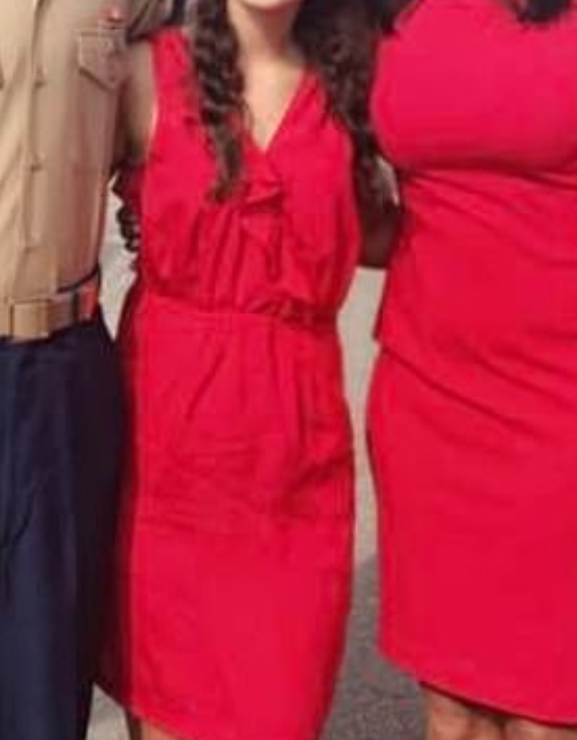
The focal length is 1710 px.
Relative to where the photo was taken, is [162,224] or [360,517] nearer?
[162,224]

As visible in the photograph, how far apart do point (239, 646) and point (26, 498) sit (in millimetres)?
404

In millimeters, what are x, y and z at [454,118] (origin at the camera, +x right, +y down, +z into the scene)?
(250, -379, 2560)

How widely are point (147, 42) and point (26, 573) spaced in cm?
84

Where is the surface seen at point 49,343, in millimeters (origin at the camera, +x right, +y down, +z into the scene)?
(-346, -38, 2459)

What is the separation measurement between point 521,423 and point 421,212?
0.36 meters

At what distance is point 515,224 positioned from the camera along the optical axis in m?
2.59

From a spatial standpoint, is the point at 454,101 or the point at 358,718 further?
the point at 358,718

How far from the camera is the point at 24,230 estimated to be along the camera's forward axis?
7.93ft

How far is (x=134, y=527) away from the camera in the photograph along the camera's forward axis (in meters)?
2.63

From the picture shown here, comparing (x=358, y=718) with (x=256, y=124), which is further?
(x=358, y=718)

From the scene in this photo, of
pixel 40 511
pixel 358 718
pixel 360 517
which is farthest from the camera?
pixel 360 517

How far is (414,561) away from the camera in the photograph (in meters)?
2.74

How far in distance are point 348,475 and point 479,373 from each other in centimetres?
26

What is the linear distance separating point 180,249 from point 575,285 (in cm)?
60

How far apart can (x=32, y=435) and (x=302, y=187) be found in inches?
21.3

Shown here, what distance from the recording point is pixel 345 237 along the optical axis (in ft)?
8.56

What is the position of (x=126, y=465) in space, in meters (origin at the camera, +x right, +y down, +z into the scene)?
(-0.25, 0.15, 2.62)

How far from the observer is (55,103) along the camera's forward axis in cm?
243

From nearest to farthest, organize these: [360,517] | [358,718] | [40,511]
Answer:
1. [40,511]
2. [358,718]
3. [360,517]

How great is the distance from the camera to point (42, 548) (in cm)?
249

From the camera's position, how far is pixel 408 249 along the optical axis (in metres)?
2.69

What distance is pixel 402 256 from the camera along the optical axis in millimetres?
2709
